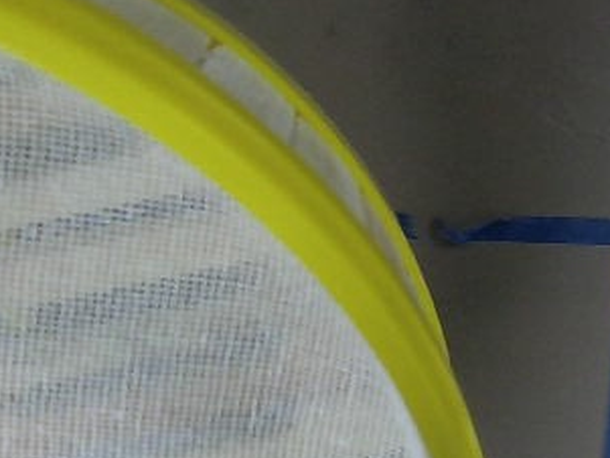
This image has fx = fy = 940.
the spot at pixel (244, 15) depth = 317 mm
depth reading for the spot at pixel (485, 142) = 326 mm
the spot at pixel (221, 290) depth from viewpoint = 161 mm
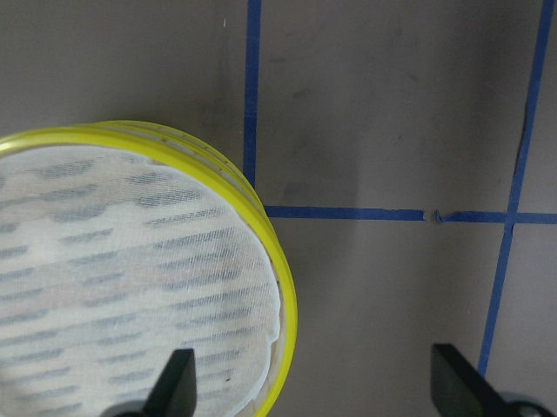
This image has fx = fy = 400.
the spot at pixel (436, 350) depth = 143 mm
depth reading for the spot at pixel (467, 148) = 348 mm
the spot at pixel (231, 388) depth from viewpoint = 273 mm
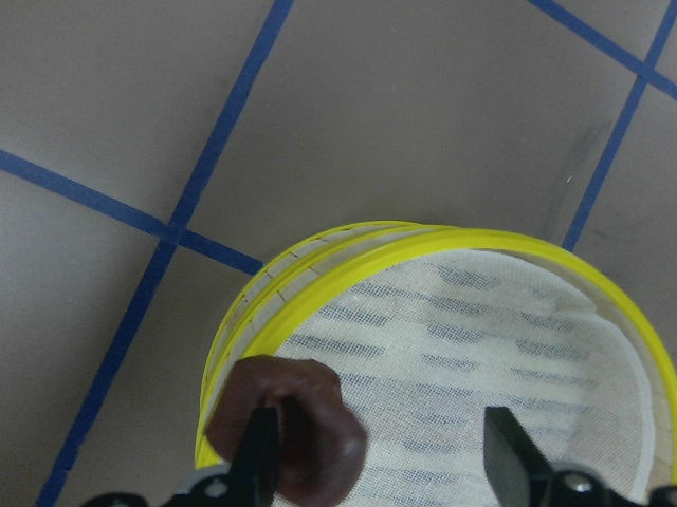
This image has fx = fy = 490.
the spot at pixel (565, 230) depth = 345 mm
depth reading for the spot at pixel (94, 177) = 272 mm
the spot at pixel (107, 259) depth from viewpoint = 277 mm
